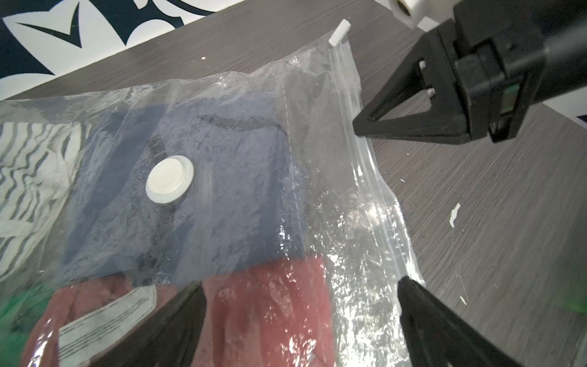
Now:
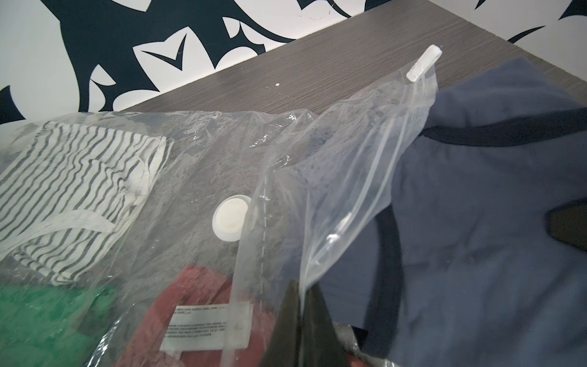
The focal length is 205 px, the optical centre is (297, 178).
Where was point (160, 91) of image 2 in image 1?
[55, 74]
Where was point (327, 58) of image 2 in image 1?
[250, 30]
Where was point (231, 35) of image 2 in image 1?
[139, 6]
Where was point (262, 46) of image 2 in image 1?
[179, 19]
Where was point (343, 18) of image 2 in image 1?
out of view
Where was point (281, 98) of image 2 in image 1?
[209, 71]
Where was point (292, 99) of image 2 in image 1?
[220, 71]
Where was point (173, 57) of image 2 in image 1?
[66, 31]
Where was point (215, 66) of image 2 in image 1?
[125, 42]
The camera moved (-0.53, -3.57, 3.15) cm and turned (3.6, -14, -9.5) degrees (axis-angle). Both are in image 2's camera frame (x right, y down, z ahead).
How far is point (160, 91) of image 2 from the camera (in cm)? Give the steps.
Same point in image 1: (55, 74)
Lens distortion: small, but non-square pixels can throw off triangulation
Estimated depth ≈ 43.1 cm
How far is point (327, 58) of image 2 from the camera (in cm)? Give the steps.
Same point in image 1: (250, 30)
Lens distortion: small, but non-square pixels can throw off triangulation
Estimated depth ≈ 41.5 cm
